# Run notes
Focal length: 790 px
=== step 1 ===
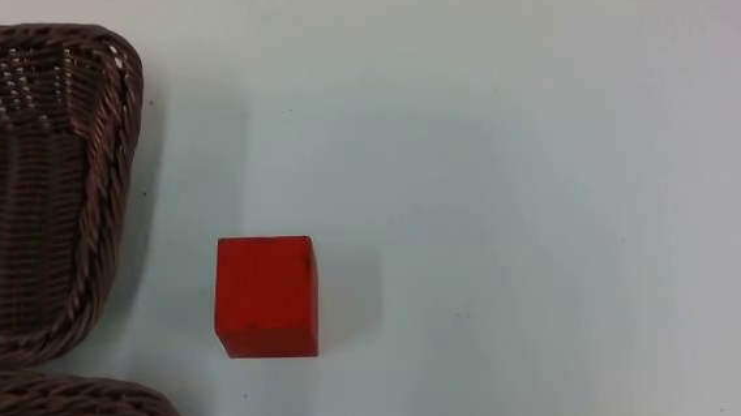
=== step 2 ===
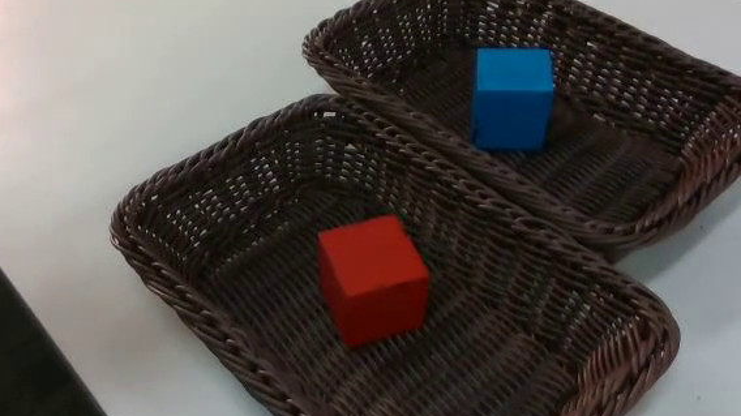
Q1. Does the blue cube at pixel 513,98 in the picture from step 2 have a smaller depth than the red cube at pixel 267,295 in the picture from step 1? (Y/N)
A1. N

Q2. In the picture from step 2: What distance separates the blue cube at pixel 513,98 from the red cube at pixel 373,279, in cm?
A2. 18.7 cm

